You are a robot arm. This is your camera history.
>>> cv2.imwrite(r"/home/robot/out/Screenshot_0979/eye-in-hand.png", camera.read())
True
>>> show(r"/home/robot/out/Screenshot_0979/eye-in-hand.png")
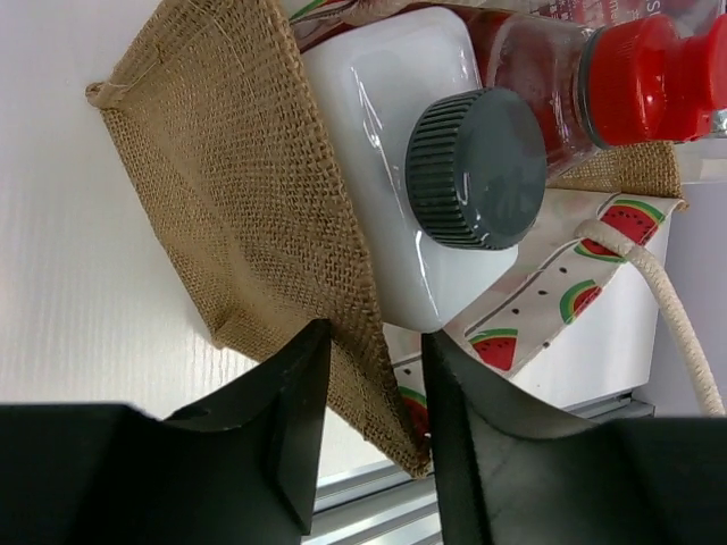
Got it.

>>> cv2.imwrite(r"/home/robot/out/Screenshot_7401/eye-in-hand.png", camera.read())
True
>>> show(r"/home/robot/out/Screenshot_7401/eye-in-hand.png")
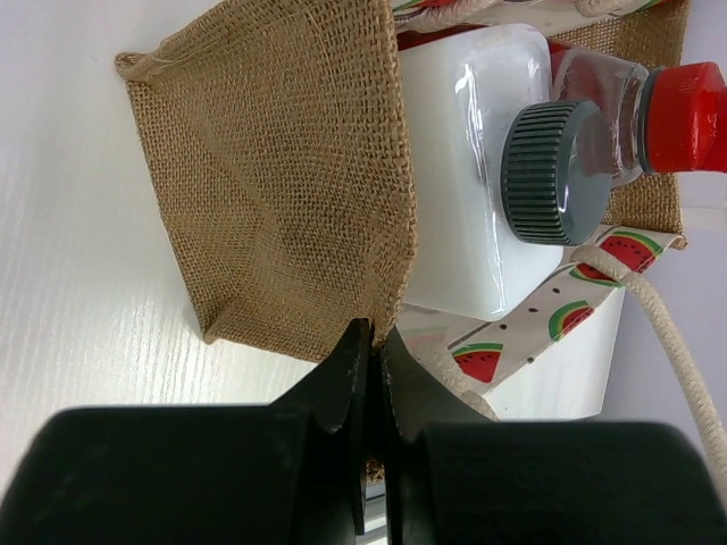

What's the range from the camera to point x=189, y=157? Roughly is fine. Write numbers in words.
one hundred seventy-nine millimetres
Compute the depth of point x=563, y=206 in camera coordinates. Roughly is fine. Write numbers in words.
ninety-nine millimetres
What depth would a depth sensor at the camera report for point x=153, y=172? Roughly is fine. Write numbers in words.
one hundred ninety-nine millimetres
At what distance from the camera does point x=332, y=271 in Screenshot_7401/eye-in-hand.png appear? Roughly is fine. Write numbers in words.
one hundred thirty-nine millimetres
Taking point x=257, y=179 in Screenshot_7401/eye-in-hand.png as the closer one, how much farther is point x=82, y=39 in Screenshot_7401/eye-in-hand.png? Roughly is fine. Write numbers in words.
twenty-eight millimetres
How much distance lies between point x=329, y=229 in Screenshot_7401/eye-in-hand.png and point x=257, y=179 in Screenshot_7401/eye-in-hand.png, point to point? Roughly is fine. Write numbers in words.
thirty-seven millimetres
